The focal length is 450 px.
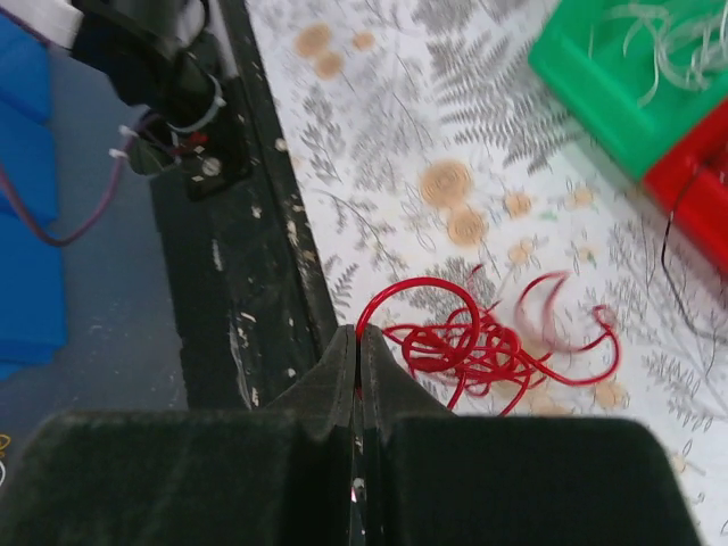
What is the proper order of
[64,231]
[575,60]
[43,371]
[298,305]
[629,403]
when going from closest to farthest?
[629,403], [575,60], [298,305], [43,371], [64,231]

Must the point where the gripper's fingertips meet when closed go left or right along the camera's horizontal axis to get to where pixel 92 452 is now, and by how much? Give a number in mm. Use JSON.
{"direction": "left", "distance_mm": 19}

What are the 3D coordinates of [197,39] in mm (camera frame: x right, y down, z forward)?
(-176, -251, 466)

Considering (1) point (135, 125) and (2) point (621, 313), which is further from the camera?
(1) point (135, 125)

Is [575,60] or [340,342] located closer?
[340,342]

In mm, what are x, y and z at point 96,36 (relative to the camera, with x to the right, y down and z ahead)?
(-197, -177, 324)

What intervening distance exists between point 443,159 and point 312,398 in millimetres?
298

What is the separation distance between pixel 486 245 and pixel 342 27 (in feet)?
0.86

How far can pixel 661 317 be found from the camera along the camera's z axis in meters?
0.27

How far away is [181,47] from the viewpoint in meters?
0.38

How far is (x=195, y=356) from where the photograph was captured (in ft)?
1.23

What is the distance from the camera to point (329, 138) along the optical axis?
393 mm

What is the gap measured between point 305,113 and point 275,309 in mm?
184

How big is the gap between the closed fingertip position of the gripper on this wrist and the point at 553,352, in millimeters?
185

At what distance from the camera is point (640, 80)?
308mm

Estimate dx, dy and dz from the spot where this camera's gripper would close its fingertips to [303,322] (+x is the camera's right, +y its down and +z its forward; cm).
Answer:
(-4.7, 1.6, 20.5)

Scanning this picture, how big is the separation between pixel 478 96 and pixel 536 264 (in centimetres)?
14.8

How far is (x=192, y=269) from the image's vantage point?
40.3cm

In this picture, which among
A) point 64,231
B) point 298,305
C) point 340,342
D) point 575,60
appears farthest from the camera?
point 64,231

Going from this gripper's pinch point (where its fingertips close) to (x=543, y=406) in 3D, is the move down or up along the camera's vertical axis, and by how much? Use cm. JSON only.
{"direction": "down", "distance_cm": 6.1}

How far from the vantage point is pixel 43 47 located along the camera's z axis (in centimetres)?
57.6

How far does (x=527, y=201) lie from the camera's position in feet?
1.04

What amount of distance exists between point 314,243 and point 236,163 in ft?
0.40

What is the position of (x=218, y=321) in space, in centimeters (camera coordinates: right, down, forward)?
(-12.3, 3.7, 37.8)

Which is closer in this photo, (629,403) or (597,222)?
(629,403)

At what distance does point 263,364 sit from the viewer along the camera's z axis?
35.4 cm

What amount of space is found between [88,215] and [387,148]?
0.33m
